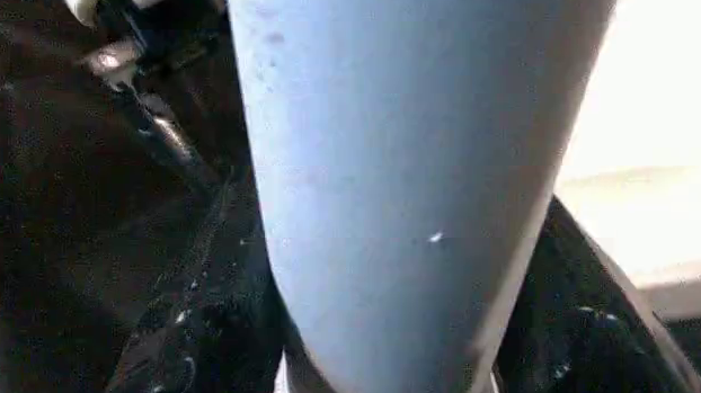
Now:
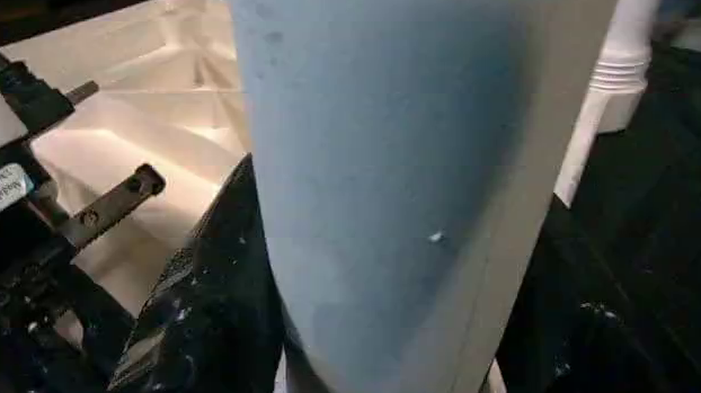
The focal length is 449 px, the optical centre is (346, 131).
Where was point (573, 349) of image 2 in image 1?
on the gripper
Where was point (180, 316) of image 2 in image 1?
on the gripper
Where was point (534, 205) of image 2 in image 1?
on the gripper
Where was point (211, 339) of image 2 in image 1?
on the gripper
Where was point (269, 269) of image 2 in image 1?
on the gripper
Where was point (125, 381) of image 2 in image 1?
on the gripper
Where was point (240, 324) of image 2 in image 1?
on the gripper
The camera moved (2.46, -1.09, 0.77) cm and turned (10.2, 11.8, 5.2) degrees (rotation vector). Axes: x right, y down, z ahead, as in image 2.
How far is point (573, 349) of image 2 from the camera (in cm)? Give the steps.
Same point in image 1: it moves with the camera, so can't triangulate
Estimated depth ≈ 6.4 cm
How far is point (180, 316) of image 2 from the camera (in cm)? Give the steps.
Same point in image 1: it moves with the camera, so can't triangulate
Estimated depth ≈ 6.0 cm
